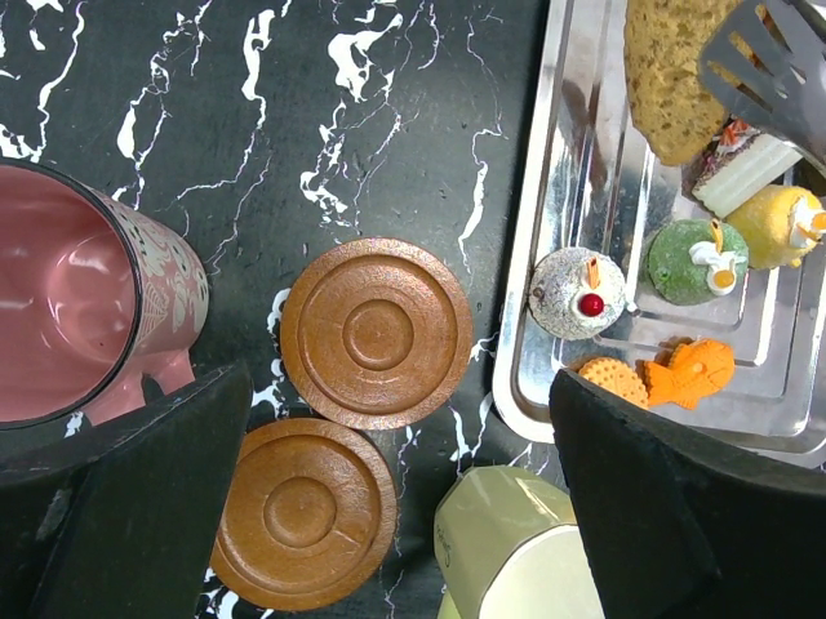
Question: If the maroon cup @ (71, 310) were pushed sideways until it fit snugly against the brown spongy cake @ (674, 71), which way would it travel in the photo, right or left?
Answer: right

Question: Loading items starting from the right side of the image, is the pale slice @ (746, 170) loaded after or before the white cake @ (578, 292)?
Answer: before

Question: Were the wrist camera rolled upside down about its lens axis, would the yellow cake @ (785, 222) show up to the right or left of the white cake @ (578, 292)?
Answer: left

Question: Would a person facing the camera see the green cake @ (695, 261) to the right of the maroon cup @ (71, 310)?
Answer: no

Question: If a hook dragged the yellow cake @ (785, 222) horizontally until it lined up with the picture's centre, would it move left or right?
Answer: left

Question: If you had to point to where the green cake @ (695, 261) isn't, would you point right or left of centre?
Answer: left

